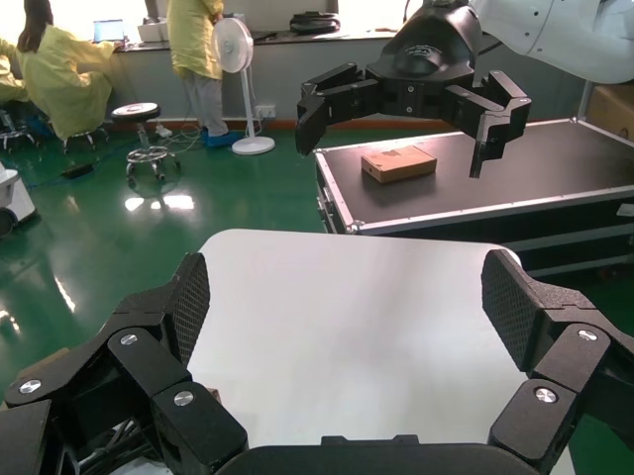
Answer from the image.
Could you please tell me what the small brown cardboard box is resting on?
The small brown cardboard box is on top of the large black case with metal edges.
closer one? pixel (233, 47) / the black flight case located at (510, 188)
The black flight case located at (510, 188).
Please report the distance between the lens and pixel (98, 54).
3.42 meters.
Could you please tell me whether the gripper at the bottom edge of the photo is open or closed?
It is open.
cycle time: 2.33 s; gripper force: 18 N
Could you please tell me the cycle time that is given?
2.33 s
What's the camera's distance to pixel (92, 229)?
2.48 meters from the camera.
I'm trying to tell which is farther from the camera, pixel (368, 344) or pixel (216, 140).
The more distant is pixel (216, 140).
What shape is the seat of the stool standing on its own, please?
The seat of the stool is round.
